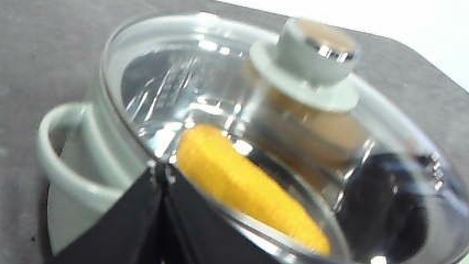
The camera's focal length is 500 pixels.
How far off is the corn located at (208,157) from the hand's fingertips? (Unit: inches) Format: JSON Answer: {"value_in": 8.6}
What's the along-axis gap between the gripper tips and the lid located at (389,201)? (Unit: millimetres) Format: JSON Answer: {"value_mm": 180}
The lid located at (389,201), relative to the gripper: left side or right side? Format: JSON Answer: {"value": "right"}
